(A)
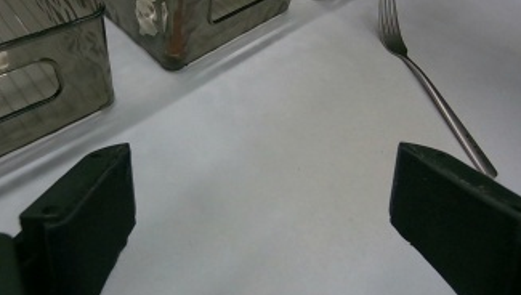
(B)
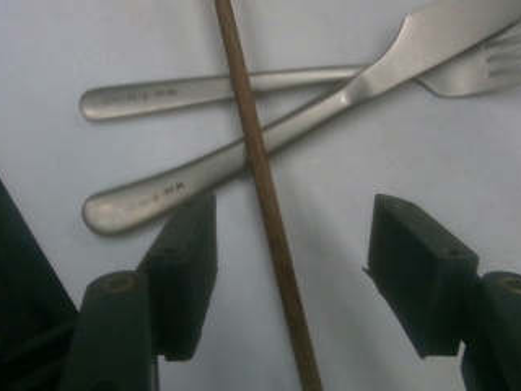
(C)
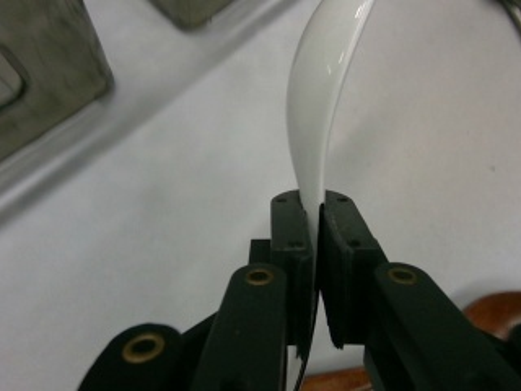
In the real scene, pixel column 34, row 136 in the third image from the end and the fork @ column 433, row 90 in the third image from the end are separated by 31.2 centimeters, point to point.
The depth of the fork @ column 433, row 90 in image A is 31.3 centimeters.
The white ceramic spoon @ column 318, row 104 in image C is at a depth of 9.0 centimeters.
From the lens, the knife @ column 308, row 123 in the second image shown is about 13.3 centimeters away.
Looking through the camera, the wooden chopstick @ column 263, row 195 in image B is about 13.1 centimeters away.
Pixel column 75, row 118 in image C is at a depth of 17.3 centimeters.
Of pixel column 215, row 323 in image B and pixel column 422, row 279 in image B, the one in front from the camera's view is pixel column 422, row 279 in image B.
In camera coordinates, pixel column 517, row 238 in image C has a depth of 18.8 centimeters.
